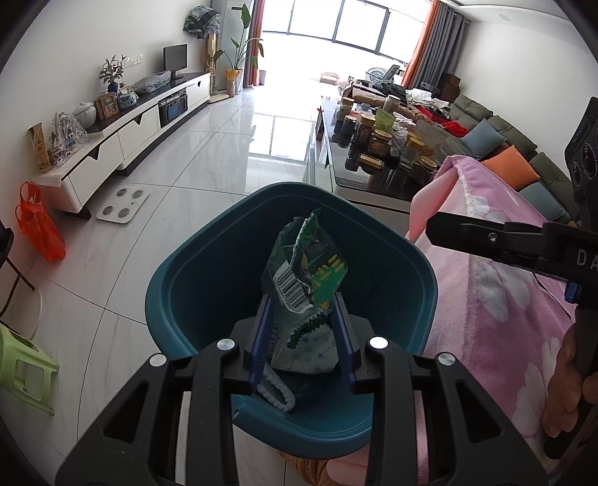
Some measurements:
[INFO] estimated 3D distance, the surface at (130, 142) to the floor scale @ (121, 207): 48.9 cm
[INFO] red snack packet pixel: Red snack packet not visible
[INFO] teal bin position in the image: (209, 261)
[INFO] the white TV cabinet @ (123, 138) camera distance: 102.3 cm
